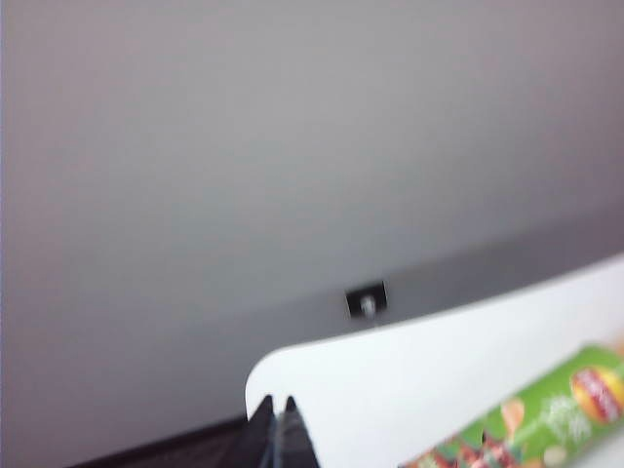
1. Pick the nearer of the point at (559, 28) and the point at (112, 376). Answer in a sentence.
The point at (559, 28) is in front.
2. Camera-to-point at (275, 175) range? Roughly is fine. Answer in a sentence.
The depth is 759 mm.
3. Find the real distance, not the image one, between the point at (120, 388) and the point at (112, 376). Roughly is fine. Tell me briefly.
Around 47 mm, point to point.
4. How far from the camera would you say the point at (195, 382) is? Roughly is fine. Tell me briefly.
About 1053 mm.
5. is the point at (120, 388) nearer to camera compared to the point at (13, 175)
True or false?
False.
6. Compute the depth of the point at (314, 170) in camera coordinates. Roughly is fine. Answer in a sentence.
It's roughly 767 mm from the lens.
